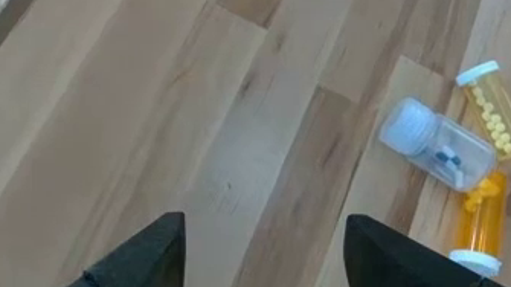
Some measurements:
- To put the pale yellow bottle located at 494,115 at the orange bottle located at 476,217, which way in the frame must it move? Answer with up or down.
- Down
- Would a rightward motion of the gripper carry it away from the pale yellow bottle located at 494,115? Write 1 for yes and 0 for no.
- 0
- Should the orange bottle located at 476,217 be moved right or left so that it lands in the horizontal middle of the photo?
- Left
